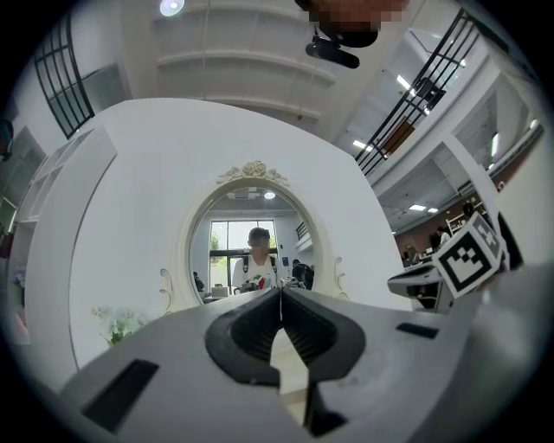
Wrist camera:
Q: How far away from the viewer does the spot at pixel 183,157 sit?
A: It's about 49.7 centimeters away.
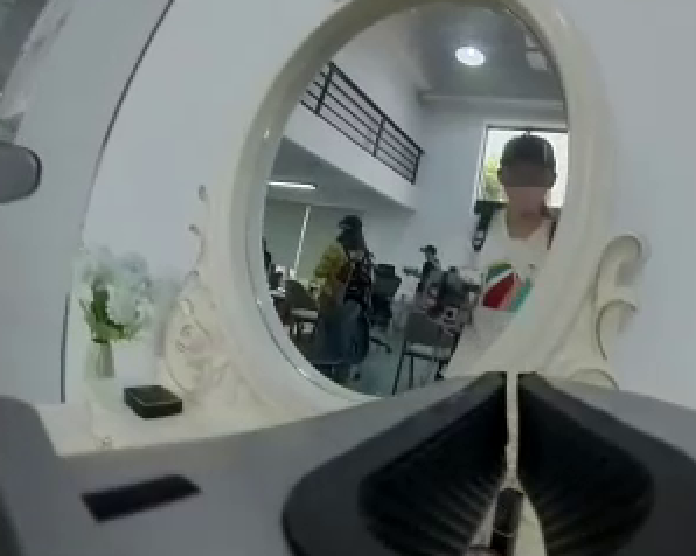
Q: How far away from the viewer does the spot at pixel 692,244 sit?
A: It's about 22.6 centimeters away.
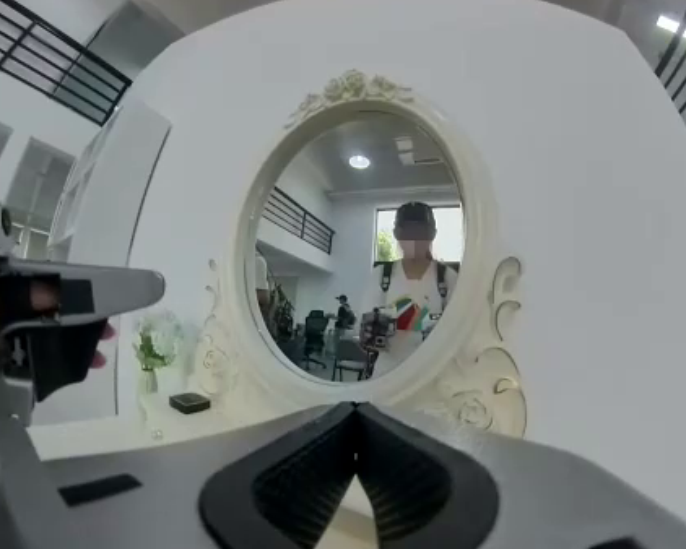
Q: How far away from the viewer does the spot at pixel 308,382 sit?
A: It's about 40.7 centimeters away.
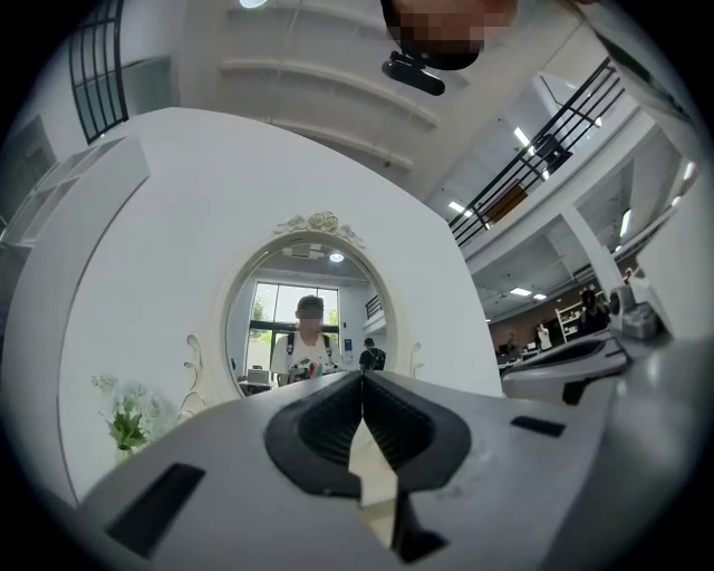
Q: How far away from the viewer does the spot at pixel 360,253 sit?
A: It's about 56.2 centimeters away.
